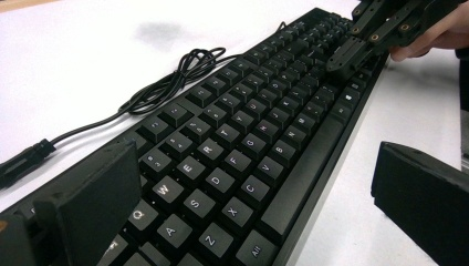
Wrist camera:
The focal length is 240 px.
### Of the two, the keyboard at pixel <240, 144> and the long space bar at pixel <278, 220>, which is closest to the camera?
Pretty sure it's the long space bar.

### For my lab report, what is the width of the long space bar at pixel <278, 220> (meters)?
About 0.015 m, judging by the image.

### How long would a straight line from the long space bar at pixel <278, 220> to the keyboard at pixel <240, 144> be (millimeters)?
About 56 mm apart.

